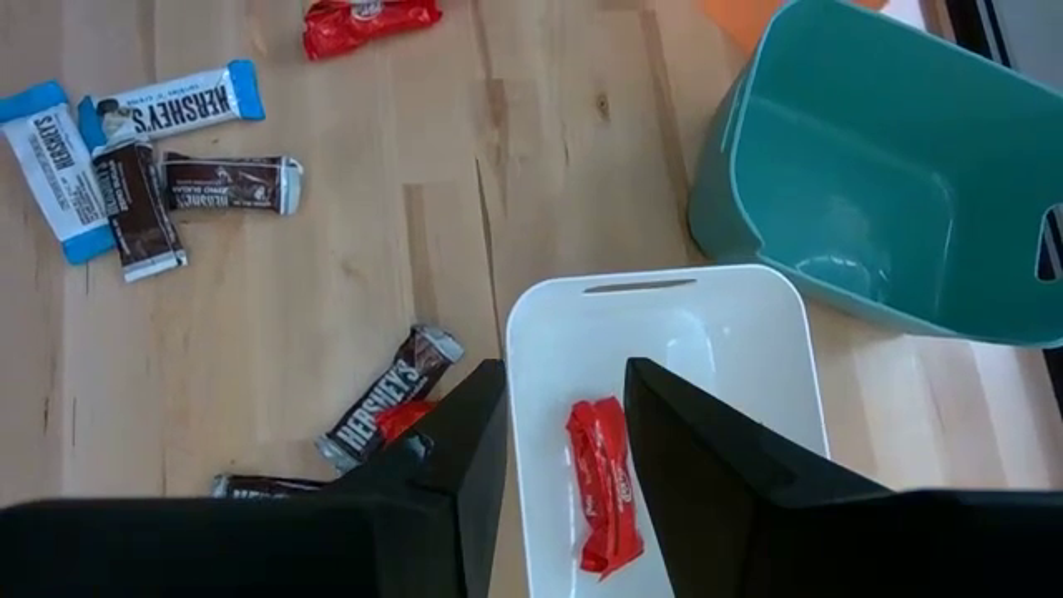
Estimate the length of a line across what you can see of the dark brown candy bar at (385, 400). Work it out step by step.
Actual span ≈ 8.7 cm
Endpoints: (331, 463), (444, 333)
Span in pixels = √((444 - 331)² + (463 - 333)²) = 172 px
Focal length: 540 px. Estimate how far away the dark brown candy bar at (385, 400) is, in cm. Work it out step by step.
Distance = focal length × actual span / span in pixels = 540 × 8.7 / 172 = 27.3 cm
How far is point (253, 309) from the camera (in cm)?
28.7
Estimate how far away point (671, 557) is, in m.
0.084
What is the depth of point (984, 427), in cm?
33.8
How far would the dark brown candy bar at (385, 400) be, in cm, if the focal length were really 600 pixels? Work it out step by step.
Distance = focal length × actual span / span in pixels = 600 × 8.7 / 172 = 30.3 cm
